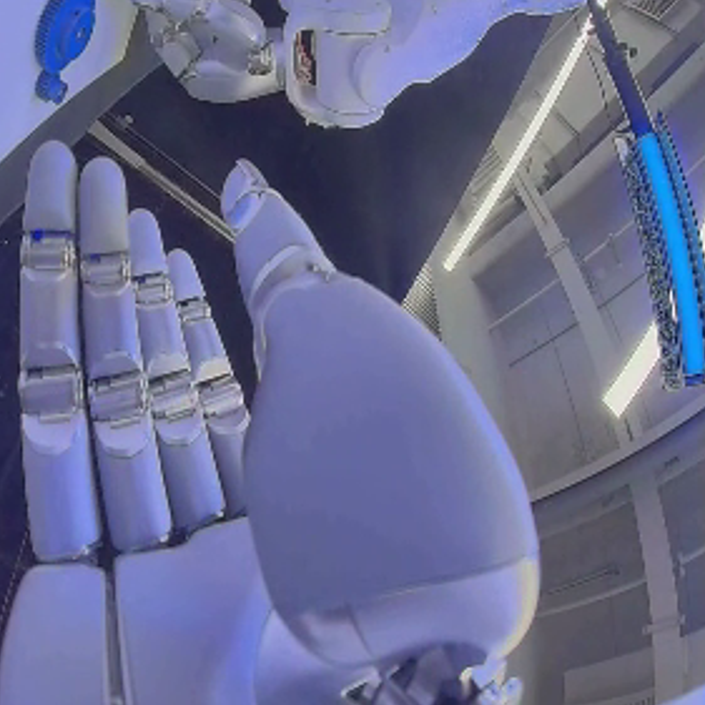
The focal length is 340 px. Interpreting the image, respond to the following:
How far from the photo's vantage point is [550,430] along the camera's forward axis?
2.420 m

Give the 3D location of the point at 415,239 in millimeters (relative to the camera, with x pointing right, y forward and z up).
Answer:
(270, 1384, 373)

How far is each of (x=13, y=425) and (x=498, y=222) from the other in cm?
344.4

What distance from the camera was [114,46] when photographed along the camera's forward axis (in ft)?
0.778

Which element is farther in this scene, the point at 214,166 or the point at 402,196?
the point at 402,196

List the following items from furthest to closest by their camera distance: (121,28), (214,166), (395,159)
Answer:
(395,159) → (214,166) → (121,28)

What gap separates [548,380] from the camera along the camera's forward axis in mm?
2498

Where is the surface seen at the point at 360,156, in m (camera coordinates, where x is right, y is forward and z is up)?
(0.039, 1.083, 0.533)

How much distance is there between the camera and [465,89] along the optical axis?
3.661ft

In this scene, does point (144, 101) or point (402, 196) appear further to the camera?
point (402, 196)

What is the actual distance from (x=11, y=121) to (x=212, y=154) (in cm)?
79.2

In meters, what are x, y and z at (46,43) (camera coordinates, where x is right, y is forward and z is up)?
(-0.196, 0.121, 0.163)

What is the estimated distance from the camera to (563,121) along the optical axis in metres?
2.509

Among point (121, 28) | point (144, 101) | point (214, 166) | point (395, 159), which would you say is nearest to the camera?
point (121, 28)

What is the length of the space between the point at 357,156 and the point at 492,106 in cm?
65.6

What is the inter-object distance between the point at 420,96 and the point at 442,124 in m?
0.146

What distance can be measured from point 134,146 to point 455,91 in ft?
3.657

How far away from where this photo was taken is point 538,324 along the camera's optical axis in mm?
2612

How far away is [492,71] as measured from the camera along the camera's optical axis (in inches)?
44.25

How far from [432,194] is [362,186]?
1.096 feet

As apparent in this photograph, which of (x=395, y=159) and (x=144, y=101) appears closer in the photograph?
(x=144, y=101)

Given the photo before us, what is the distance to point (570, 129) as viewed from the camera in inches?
98.06

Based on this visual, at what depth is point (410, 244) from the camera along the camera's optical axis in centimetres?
138.6
